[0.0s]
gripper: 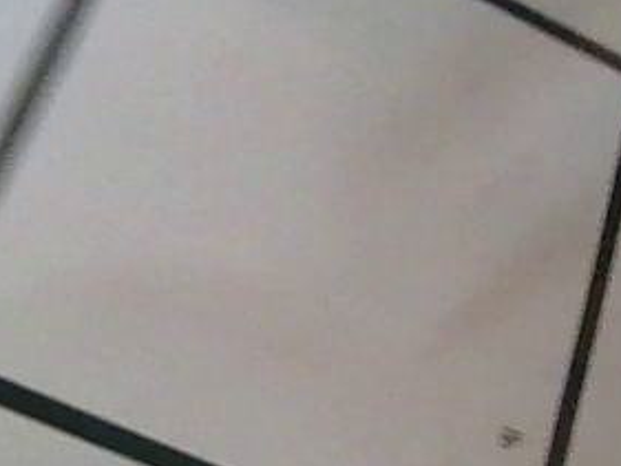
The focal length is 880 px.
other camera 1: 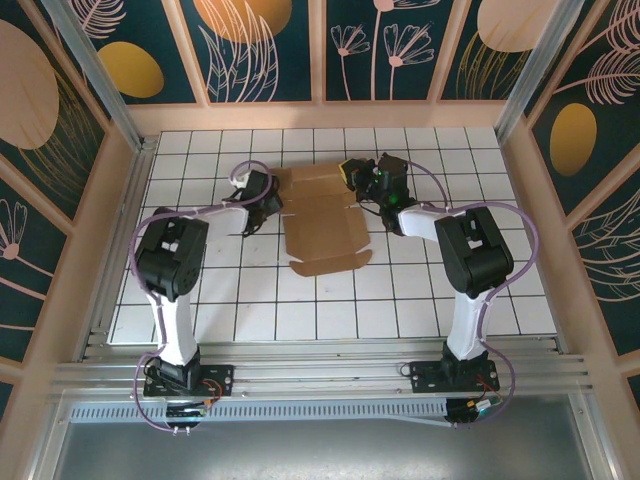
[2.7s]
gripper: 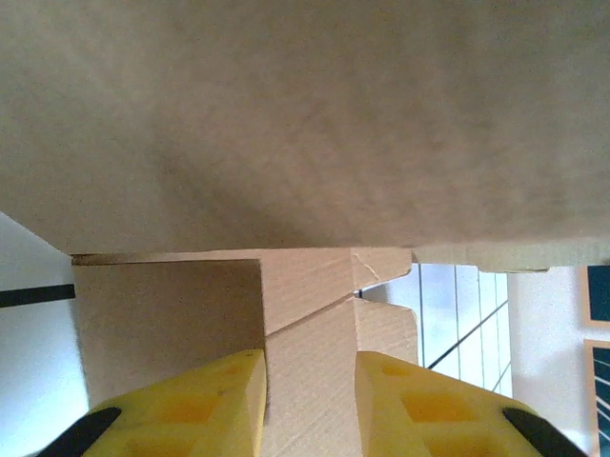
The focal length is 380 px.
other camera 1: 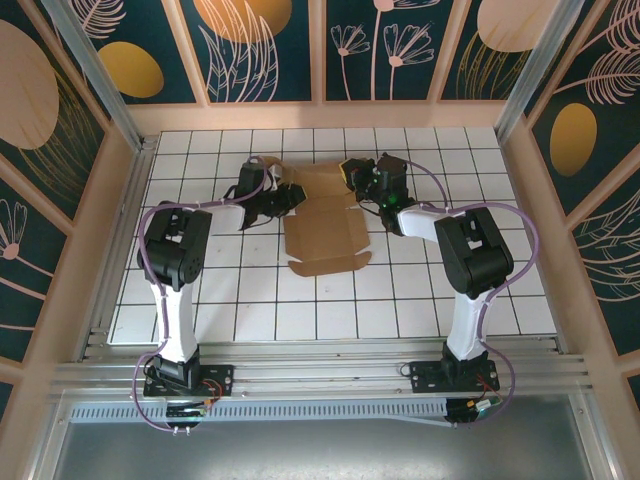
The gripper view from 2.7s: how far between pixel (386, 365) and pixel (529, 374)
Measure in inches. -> About 27.1 inches.
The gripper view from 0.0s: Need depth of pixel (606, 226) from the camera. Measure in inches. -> About 6.3 inches.
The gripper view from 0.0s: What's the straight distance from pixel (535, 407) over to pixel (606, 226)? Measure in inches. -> About 1.5 inches.
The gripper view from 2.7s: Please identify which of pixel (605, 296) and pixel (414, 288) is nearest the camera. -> Pixel (414, 288).
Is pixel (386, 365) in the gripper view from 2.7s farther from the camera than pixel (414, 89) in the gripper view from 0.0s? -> No.
